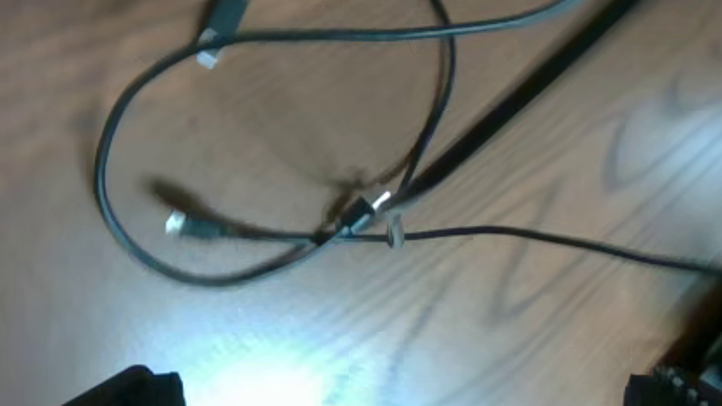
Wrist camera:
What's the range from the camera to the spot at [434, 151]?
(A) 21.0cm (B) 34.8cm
(B)
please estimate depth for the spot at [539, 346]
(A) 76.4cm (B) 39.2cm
(B)
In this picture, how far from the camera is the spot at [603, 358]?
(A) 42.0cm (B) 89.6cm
(A)
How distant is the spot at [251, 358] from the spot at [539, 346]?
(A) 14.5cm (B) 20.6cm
(B)
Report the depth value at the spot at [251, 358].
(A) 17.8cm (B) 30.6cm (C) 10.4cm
(B)
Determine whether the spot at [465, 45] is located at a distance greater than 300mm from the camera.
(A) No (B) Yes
(B)
